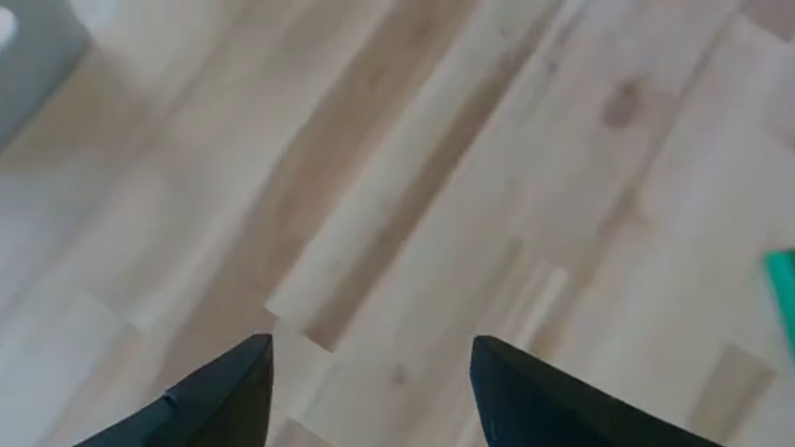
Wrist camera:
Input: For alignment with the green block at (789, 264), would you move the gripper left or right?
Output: Right
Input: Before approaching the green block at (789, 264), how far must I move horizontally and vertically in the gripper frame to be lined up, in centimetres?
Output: Right: 24.3 centimetres / down: 3.1 centimetres
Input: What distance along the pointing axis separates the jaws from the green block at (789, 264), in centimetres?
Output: 16.1 centimetres
